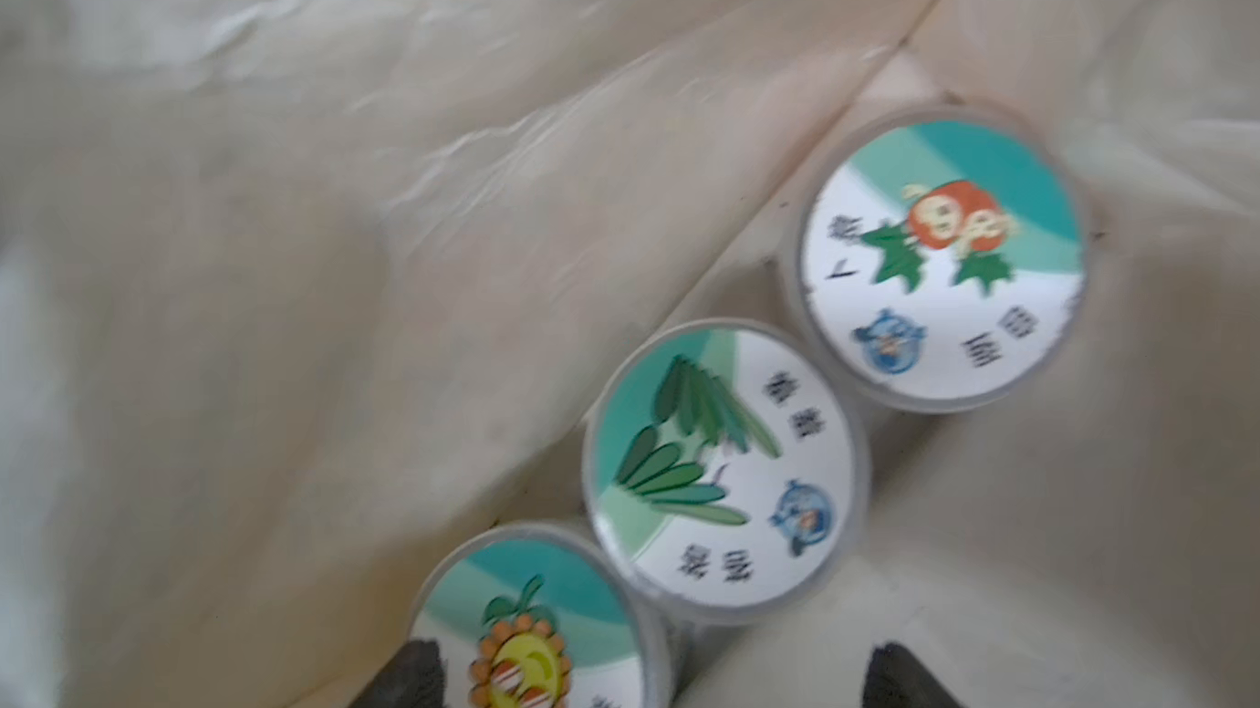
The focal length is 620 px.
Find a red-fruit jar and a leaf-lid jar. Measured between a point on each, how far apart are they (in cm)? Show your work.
Red-fruit jar: at (942, 259), depth ≈ 16.9 cm
Leaf-lid jar: at (724, 473), depth ≈ 18.1 cm
Gap across the image ≈ 8.2 cm
Depth gap = 18.1 − 16.9 = 1.2 cm
Total distance = √(gap across the image² + depth gap²) = √(8.2² + 1.2²) = 8.3 cm
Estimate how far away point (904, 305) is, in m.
0.171
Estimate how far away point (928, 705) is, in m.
0.077
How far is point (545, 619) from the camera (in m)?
0.190
